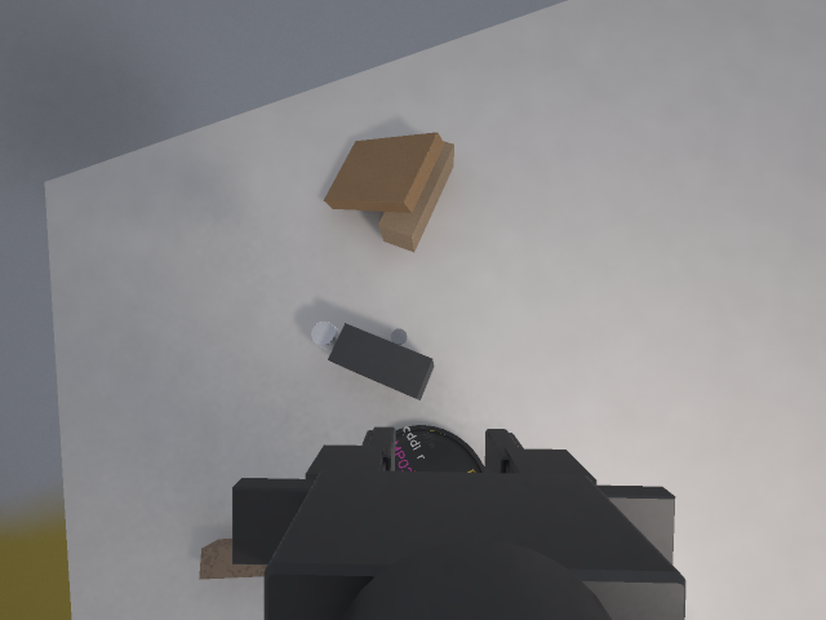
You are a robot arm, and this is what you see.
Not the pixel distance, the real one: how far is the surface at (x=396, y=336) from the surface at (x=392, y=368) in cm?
7.5

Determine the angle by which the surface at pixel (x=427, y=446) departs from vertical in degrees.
89

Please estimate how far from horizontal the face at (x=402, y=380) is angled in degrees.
0

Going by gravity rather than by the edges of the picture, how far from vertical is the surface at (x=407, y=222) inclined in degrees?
90

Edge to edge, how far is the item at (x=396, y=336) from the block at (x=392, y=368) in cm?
0.7

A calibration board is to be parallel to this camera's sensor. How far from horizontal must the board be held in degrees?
17

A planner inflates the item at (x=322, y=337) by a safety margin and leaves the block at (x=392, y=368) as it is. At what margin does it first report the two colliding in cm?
1.1

